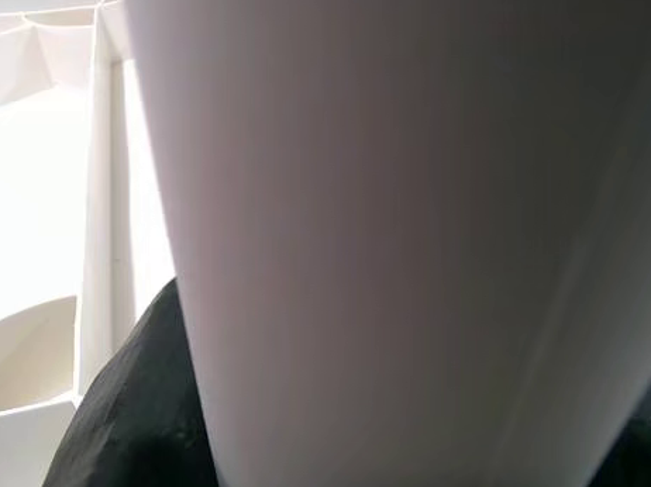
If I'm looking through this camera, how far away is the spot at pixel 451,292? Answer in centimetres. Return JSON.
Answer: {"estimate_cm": 5.4}
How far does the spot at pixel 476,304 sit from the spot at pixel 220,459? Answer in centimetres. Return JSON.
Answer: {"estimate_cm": 3.2}
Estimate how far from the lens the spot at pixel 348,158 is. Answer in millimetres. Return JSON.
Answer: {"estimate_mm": 48}
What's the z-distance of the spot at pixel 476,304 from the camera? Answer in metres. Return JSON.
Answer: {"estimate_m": 0.055}
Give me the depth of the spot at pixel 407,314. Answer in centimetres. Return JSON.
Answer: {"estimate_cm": 5.6}
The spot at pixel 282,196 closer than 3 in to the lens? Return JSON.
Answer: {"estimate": true}
